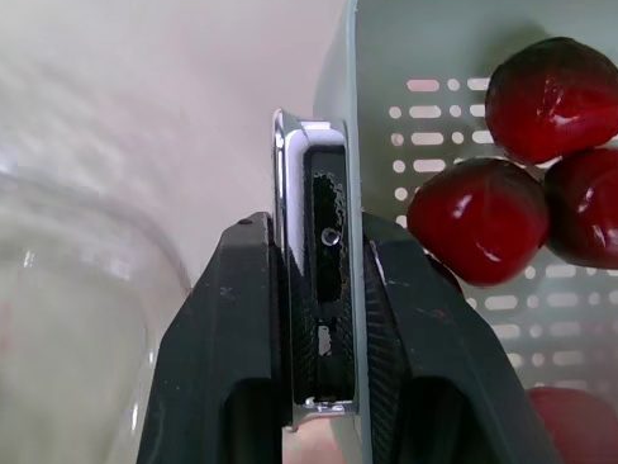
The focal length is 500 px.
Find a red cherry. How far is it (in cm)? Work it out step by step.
Location: (557, 98)
Edges: (538, 42), (571, 151)
Span in the image = √((571 - 538)² + (151 - 42)²) = 114 px
Actual span ≈ 2.6 cm
Distance from the camera = focal length × actual span / span in the image = 500 × 2.6 / 114 = 11.4 cm
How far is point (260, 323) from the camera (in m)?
0.062
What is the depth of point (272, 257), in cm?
7.5
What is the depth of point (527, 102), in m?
0.110
